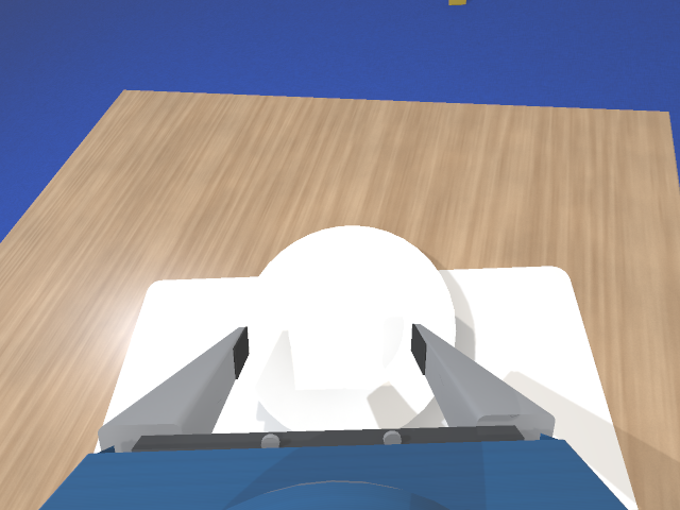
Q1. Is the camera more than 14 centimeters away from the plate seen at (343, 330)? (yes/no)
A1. yes

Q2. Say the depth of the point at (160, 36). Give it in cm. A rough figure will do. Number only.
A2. 199

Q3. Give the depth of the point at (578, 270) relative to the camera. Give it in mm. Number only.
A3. 226

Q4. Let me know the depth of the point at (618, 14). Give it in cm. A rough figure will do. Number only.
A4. 132

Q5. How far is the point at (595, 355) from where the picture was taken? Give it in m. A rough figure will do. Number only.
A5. 0.20

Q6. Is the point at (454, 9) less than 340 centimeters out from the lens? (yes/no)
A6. yes

